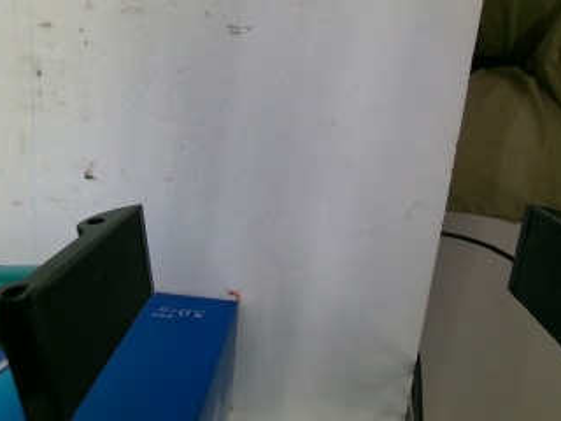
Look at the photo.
camera range to the blue box at pixel <162, 360>: 21 cm
depth at pixel <220, 204>: 28 cm
distance pixel <232, 164> to the blue box at pixel <162, 360>: 13 cm
pixel <553, 151> vs pixel <283, 265> depth delta: 7 cm
pixel <411, 106> depth: 26 cm
pixel <377, 234> camera depth: 27 cm
pixel <232, 164> depth: 27 cm
depth of pixel <346, 21>: 25 cm
